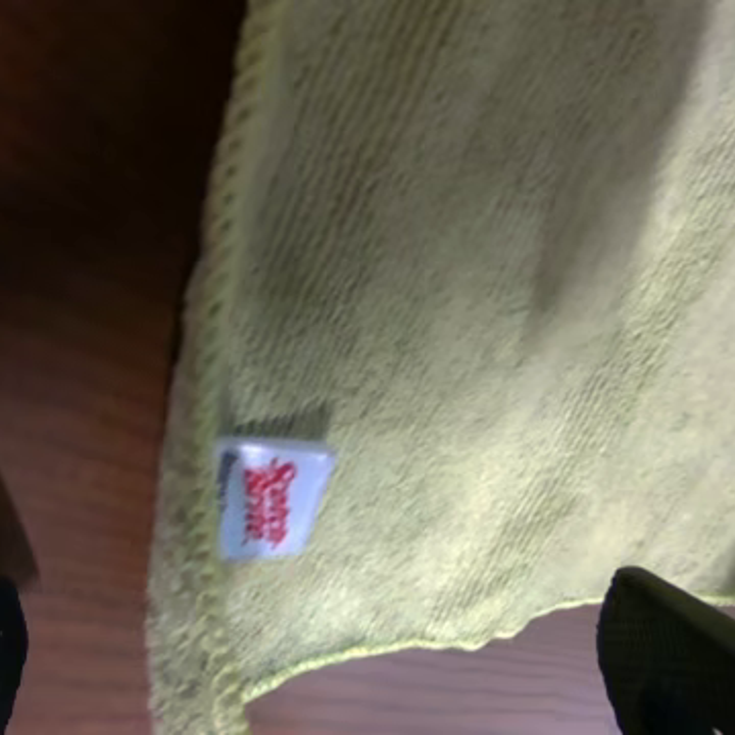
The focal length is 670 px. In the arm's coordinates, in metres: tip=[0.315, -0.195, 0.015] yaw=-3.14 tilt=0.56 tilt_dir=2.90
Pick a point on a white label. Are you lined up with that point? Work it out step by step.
White label: pixel (274, 470)
Spot straight below the gripper: (241, 530)
Gap right in the image ≈ 0.007 m
Gap up in the image ≈ 0.009 m
Image right, in the arm's axes = (cos(yaw), sin(yaw)) = (cos(-3.14), sin(-3.14)) = (-1.000, -0.002)
Image up, in the arm's axes = (-sin(yaw), cos(yaw)) = (0.002, -1.000)
Move = gap right × image right + gap up × image up = 0.007 × (-1.000, -0.002) + 0.009 × (0.002, -1.000) = (-0.007, -0.009) m
Goal = tip + move = (0.315, -0.195) + (-0.007, -0.009) = (0.308, -0.204) m
Distance to move = √((-0.007)² + (-0.009)²) = 0.011 m
Lined up (within 0.02 m)? 0.011 < 0.02, so yes
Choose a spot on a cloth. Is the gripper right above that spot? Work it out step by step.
Cloth: pixel (568, 274)
Spot straight below the gripper: (241, 530)
Gap right in the image ≈ 0.079 m
Gap up in the image ≈ 0.024 m
Image right, in the arm's axes = (cos(yaw), sin(yaw)) = (cos(-3.14), sin(-3.14)) = (-1.000, -0.002)
Image up, in the arm's axes = (-sin(yaw), cos(yaw)) = (0.002, -1.000)
Move = gap right × image right + gap up × image up = 0.079 × (-1.000, -0.002) + 0.024 × (0.002, -1.000) = (-0.079, -0.024) m
Goal = tip + move = (0.315, -0.195) + (-0.079, -0.024) = (0.236, -0.219) m
Distance to move = √((-0.079)² + (-0.024)²) = 0.083 m
Lined up (within 0.02 m)? 0.083 ≥ 0.02, so no
